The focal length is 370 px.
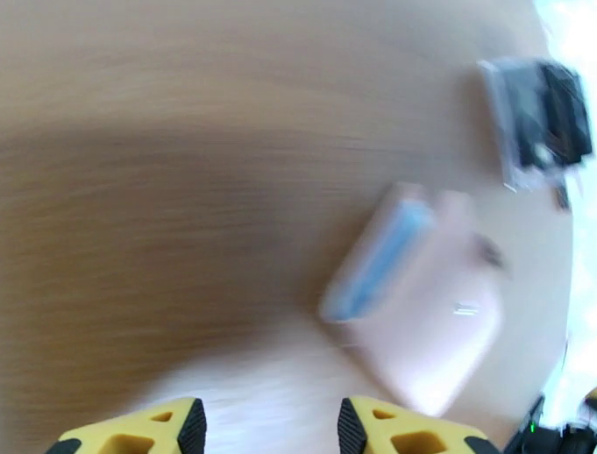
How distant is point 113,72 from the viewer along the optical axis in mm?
89

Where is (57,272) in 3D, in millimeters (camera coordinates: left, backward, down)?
(63, -82, 12)

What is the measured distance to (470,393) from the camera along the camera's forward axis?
0.230 m

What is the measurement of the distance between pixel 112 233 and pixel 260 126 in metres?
0.059

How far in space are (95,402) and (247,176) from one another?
86 mm

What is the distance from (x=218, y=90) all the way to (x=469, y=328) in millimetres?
165

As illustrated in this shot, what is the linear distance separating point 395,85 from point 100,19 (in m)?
0.132

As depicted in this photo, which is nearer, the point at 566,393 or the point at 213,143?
the point at 213,143

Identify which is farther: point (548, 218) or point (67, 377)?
point (548, 218)

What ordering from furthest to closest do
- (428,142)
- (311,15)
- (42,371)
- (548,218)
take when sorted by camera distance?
(548,218) → (428,142) → (311,15) → (42,371)

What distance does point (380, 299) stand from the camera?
0.141 m

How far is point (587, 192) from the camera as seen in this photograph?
52.5 centimetres

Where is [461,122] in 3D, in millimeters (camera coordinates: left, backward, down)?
(-101, -204, -64)

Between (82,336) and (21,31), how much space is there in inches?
3.56

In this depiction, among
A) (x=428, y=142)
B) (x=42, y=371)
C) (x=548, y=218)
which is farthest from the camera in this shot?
(x=548, y=218)

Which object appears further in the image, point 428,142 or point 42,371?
point 428,142

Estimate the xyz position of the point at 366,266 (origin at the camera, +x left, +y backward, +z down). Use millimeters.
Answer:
(-27, -143, 15)

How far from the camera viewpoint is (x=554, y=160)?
239mm

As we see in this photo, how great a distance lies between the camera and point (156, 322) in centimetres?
9.9

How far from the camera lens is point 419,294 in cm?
15.1

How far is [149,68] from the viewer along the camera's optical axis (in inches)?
3.76

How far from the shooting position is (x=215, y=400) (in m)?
0.110

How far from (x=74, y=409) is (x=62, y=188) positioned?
64 mm
